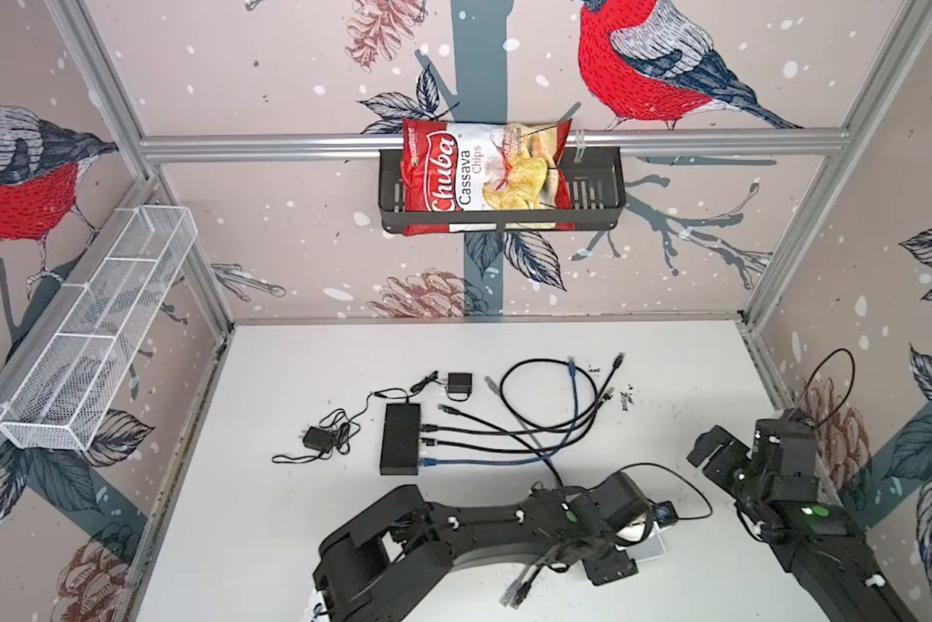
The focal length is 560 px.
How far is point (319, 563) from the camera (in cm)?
54.5
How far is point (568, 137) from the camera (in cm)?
91.1
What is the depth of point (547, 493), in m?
0.675
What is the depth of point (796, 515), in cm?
58.8
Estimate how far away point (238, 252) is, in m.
1.156
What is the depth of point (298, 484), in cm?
99.1
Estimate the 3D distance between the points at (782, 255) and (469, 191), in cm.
69.9
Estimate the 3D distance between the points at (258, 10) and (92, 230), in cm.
42.6
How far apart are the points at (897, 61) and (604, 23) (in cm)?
45.2
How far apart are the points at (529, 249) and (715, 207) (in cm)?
37.0
